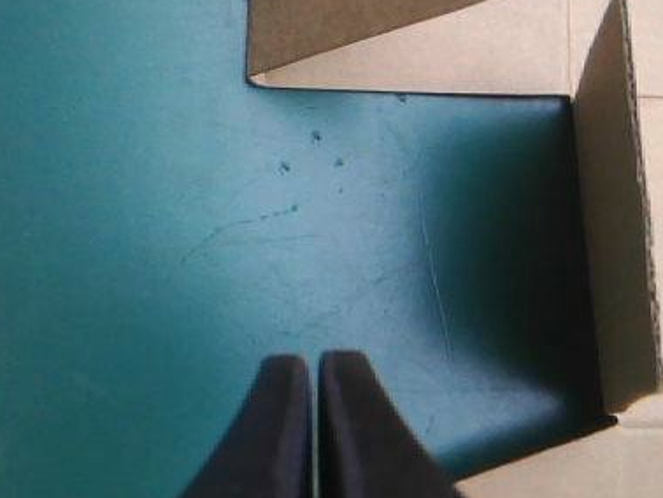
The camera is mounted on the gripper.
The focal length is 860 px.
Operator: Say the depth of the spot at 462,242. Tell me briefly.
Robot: I'd estimate 27.3 centimetres.
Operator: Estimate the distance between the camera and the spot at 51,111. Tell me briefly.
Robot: 25.3 centimetres, roughly.
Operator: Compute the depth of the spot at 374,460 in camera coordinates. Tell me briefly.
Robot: Looks like 8.9 centimetres.
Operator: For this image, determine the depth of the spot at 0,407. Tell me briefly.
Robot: Depth: 24.8 centimetres.
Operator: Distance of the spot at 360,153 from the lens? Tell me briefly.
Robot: Depth: 26.9 centimetres.
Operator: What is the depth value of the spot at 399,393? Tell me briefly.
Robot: It's 26.7 centimetres away.
